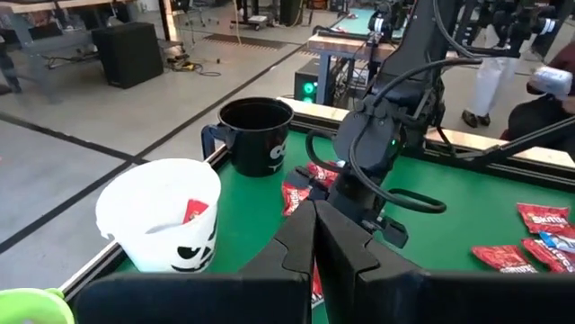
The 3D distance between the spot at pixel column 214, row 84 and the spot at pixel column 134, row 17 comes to 1278 millimeters.
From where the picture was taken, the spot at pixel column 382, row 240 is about 441 millimeters away.
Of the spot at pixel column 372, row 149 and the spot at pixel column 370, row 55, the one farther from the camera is the spot at pixel column 370, row 55.
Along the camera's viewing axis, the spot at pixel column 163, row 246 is 325 millimeters out.
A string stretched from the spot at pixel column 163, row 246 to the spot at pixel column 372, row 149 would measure 253 millimeters.
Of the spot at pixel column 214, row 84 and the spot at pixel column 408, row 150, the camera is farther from the spot at pixel column 214, row 84.
